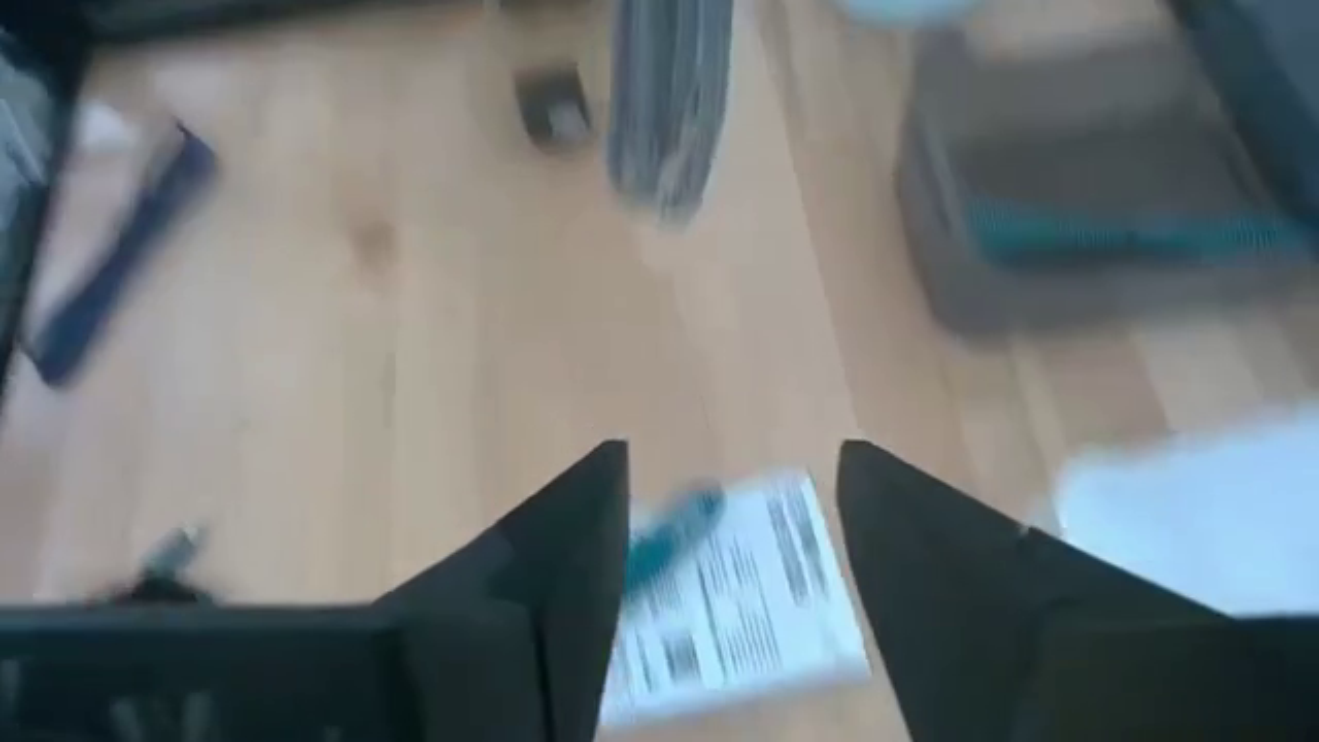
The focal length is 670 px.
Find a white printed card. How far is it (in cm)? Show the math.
Position in the image: (753, 598)
Edge pixels: (691, 491), (736, 700)
Apparent span = √((736 - 691)² + (700 - 491)²) = 214 px
Physical span ≈ 8.8 cm
Distance = focal length · physical span / apparent span = 670 · 8.8 / 214 = 27.6 cm
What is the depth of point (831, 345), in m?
0.34
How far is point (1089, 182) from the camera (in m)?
0.36
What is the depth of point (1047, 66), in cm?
38.8
